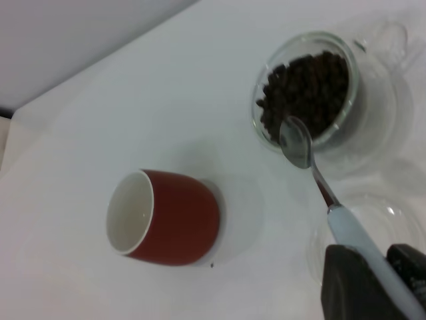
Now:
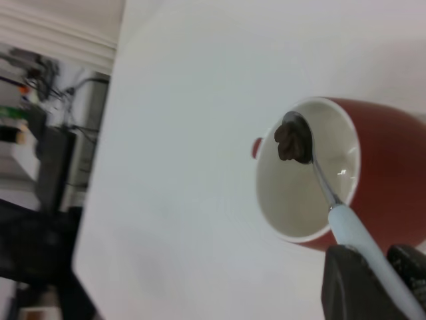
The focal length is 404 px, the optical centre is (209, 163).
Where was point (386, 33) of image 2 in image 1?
[183, 137]
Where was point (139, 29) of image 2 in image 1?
[25, 152]
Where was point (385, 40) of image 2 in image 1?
[183, 140]
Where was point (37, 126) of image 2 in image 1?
out of view
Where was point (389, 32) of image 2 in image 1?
[184, 136]
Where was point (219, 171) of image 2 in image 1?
[95, 245]
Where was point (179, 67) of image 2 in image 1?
[60, 175]
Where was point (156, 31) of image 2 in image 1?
[40, 152]
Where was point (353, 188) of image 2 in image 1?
[152, 208]
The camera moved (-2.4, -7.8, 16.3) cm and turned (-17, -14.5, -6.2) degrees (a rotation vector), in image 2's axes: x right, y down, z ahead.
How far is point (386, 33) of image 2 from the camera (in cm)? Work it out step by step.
In image 1: (183, 137)
Lens distortion: small
Corrected for the turn = (183, 137) rotated by (17, 14.5, 6.2) degrees = (299, 11)
Parallax in x = 299 − 386 = -87 px
Pixels from centre = 299 − 209 = 90 px
Depth = (focal length × move right − pixels from centre × move ahead) / parallax = (404 × (-2.4) − 90 × 16.3) / (-87) = (-969.6 − 1467) / (-87) = -2436.6 / (-87) = 28.0 cm
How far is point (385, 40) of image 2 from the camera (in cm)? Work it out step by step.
In image 1: (183, 140)
Lens distortion: small
Corrected for the turn = (183, 140) rotated by (17, 14.5, 6.2) degrees = (298, 15)
Parallax in x = 298 − 385 = -87 px
Pixels from centre = 298 − 209 = 89 px
Depth = (focal length × move right − pixels from centre × move ahead) / parallax = (404 × (-2.4) − 89 × 16.3) / (-87) = (-969.6 − 1450.7) / (-87) = -2420.3 / (-87) = 27.8 cm
